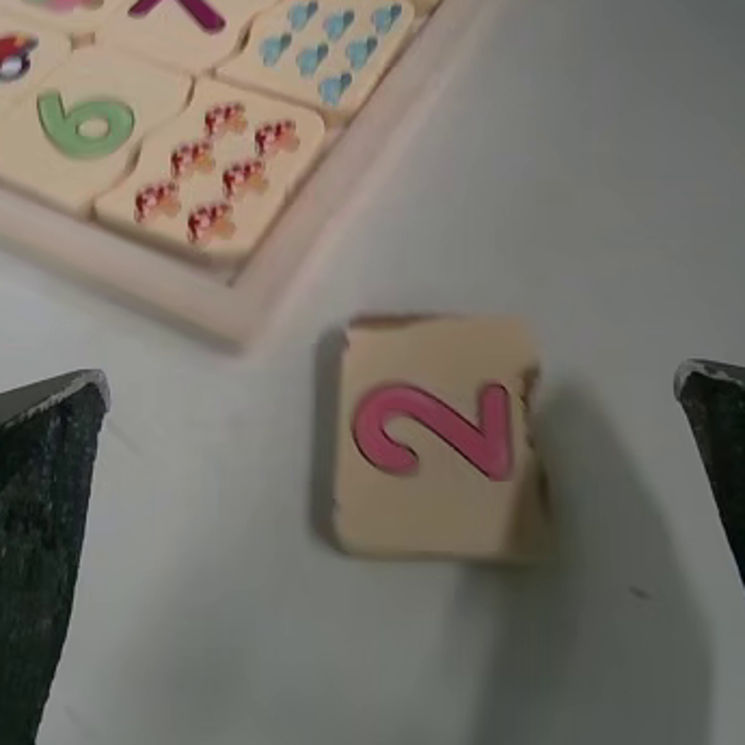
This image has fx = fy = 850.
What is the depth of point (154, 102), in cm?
15.4
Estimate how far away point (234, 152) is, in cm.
14.7
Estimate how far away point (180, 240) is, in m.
0.136
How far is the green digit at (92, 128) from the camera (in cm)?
15.5
